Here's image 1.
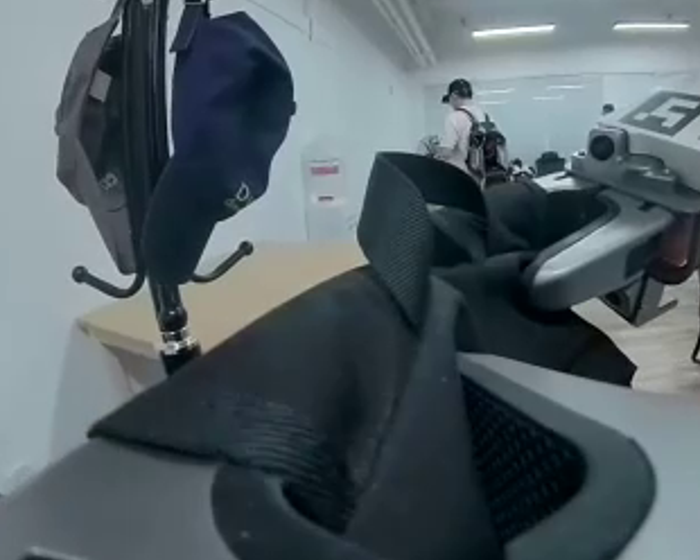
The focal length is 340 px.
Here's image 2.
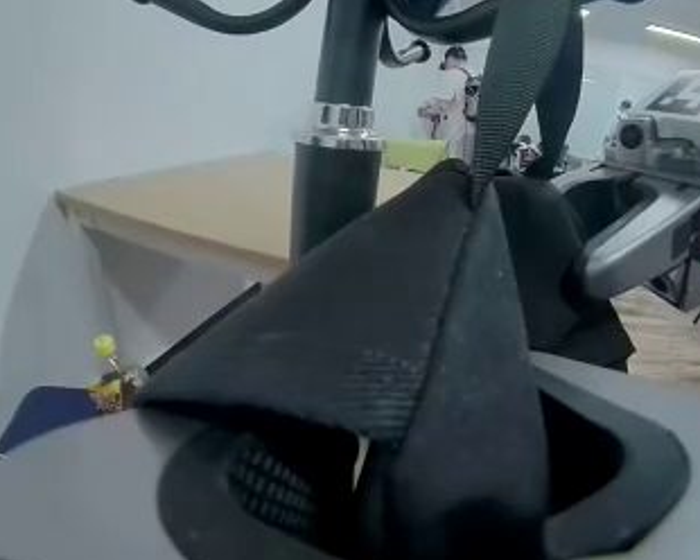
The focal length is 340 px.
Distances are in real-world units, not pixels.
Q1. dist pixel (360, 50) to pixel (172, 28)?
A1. Around 117.6 centimetres.

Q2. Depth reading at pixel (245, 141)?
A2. It's roughly 147.9 centimetres from the lens.

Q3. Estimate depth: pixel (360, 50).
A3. 14.2 centimetres.

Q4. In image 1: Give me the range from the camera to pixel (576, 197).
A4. Roughly 18.9 centimetres.

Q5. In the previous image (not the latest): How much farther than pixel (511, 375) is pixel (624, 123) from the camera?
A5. About 8.1 centimetres further away.

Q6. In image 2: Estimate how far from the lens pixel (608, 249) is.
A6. Around 13.6 centimetres.

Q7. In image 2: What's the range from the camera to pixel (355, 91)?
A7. Depth: 15.2 centimetres.

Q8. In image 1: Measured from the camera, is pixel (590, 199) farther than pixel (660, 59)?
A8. No.

